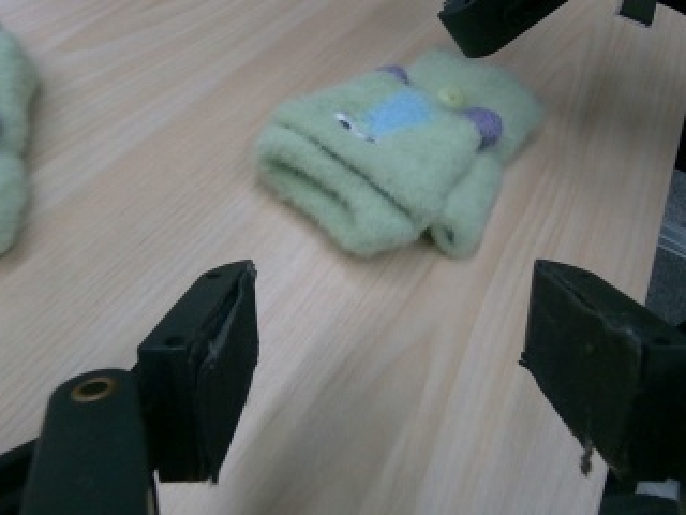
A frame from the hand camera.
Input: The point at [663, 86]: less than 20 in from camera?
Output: yes
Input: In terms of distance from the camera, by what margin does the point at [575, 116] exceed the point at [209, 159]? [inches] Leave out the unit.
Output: 1.7
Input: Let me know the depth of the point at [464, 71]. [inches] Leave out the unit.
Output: 8.7
